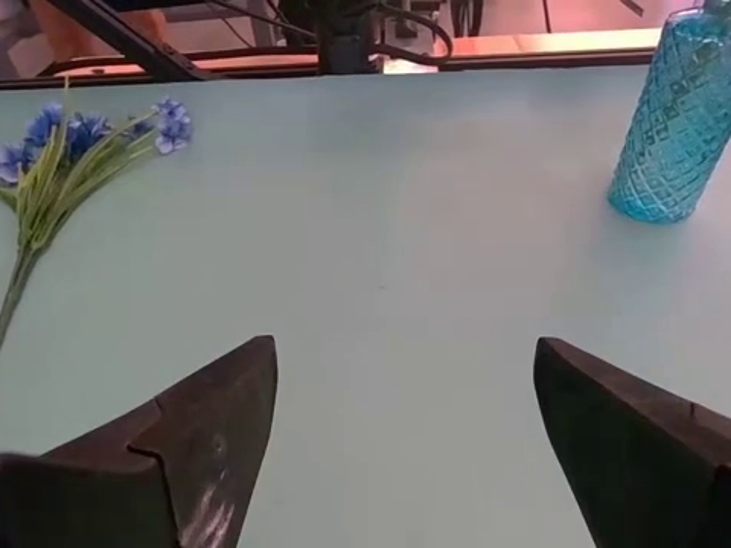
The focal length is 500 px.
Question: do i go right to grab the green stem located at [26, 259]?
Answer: no

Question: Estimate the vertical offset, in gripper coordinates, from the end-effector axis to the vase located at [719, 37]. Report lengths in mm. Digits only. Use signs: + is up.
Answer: 83

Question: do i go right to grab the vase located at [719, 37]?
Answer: yes

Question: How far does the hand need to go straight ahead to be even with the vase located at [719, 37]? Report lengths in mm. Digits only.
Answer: 186

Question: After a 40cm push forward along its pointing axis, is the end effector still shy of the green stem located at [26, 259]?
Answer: no

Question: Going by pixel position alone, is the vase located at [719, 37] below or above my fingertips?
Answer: above

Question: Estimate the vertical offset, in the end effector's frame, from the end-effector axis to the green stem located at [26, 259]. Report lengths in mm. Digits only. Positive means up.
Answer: -49

